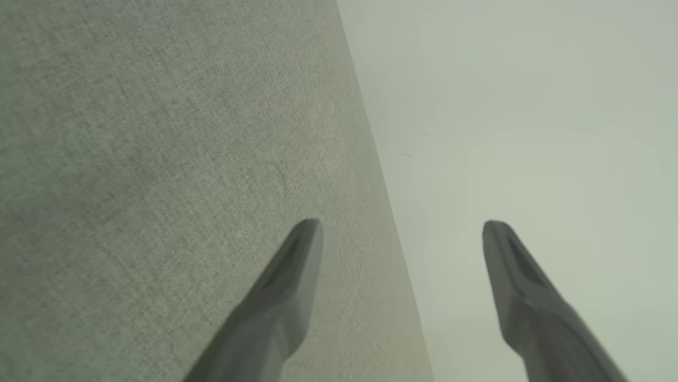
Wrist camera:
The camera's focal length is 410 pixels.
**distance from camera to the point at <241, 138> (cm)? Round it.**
~21 cm.

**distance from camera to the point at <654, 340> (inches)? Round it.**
~28 in.

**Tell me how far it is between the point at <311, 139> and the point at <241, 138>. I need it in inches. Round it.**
~3 in.

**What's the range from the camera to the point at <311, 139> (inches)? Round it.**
~11 in.

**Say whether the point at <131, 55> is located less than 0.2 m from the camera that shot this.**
Yes.

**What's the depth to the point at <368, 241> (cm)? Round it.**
~37 cm.

